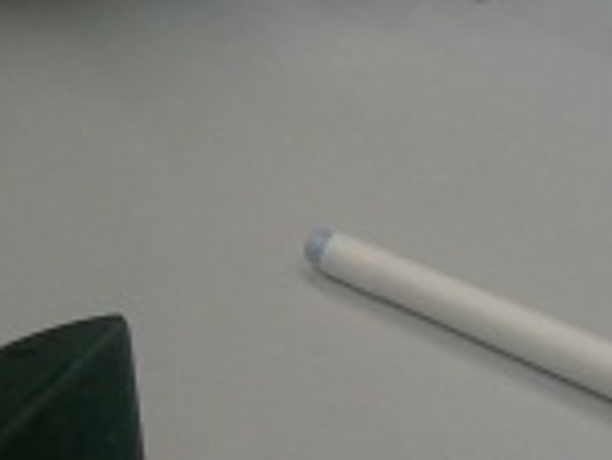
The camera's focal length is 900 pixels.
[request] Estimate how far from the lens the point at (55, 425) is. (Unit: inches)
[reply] Approximately 3.0 in
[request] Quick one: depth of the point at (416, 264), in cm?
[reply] Approximately 24.3 cm
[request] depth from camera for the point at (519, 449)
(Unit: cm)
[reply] Approximately 19.6 cm
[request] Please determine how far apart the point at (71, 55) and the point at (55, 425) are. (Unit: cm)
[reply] Approximately 37.2 cm
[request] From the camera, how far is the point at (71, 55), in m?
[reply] Approximately 0.427 m
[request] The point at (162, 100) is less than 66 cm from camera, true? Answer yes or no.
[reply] Yes
